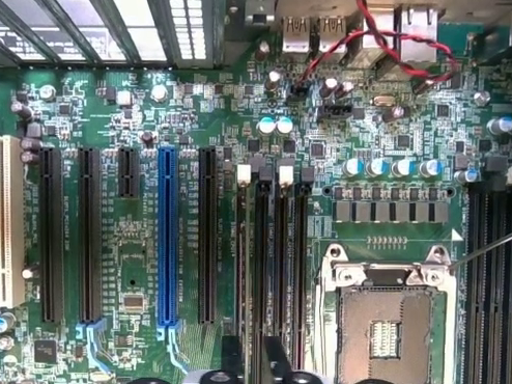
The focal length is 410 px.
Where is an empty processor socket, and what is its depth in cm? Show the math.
Position in the image: (386, 333)
Endpoints: (340, 337), (428, 339)
Span in pixels = sqrt((428 - 340)^2 + (339 - 337)^2) = 88 px
True span ≈ 4.8 cm
Distance from the camera = focal length * true span / span in pixels = 410 * 4.8 / 88 = 22.4 cm
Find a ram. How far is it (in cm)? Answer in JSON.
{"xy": [249, 311], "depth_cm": 21.7}
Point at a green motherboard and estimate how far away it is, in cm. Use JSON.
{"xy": [129, 280], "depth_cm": 21.8}
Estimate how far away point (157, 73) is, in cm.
21.4
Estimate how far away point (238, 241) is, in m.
0.216
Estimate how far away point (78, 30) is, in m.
0.174
